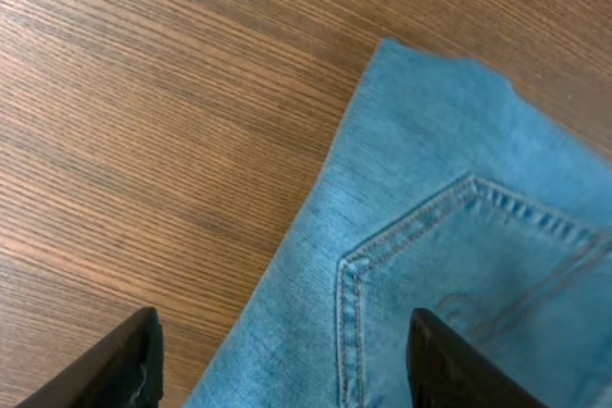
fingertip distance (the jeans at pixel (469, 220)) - 0.18 metres
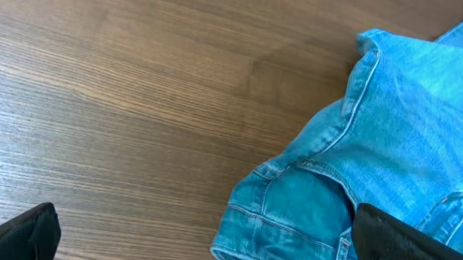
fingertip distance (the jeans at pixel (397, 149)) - 0.24 metres
